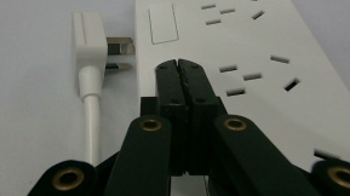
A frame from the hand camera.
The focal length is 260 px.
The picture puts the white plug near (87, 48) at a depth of 13.2 cm.
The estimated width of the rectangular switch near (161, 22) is 1.3 cm.
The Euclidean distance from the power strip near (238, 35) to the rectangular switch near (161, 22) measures 4.1 cm.
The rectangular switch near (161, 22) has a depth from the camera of 14.5 cm.
